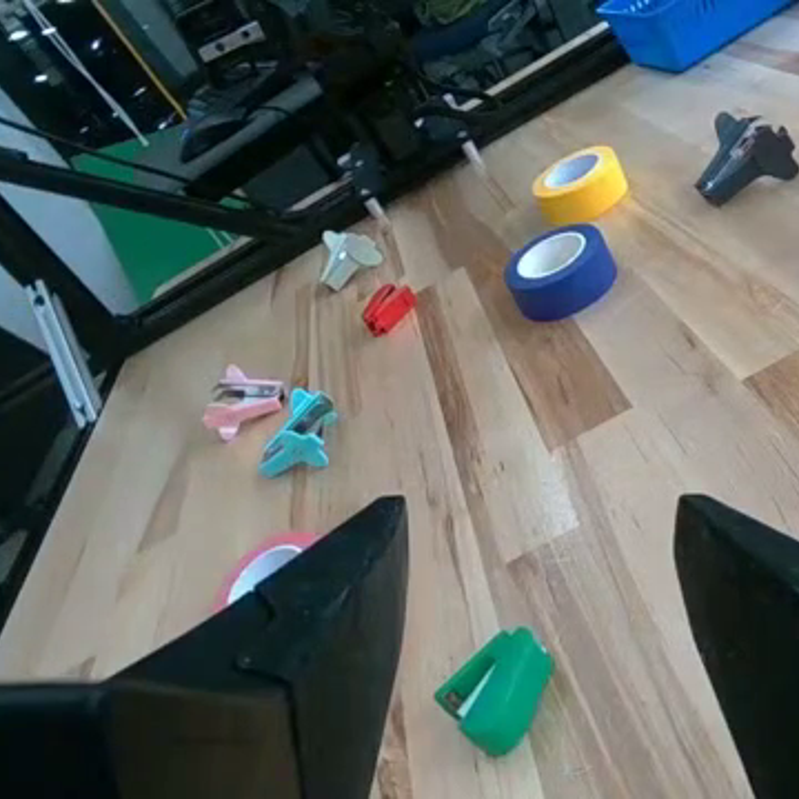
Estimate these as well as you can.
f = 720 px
the yellow roll at (582, 185) L/R - right
the blue tape roll at (562, 269) left-right relation to gripper - right
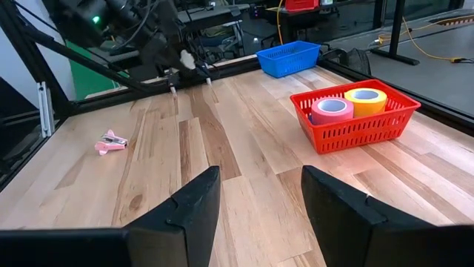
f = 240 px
the yellow tape roll at (367, 99) L/R - right
the pink roll at (331, 108) left-right relation to gripper - right
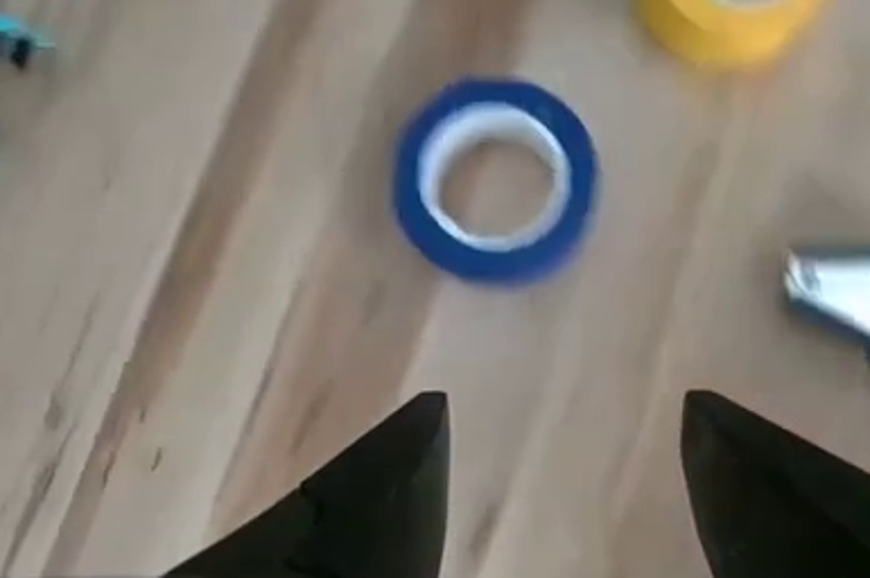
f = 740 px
the yellow roll at (726, 30) L/R - right
the blue tape roll at (484, 109) left-right relation to gripper - left
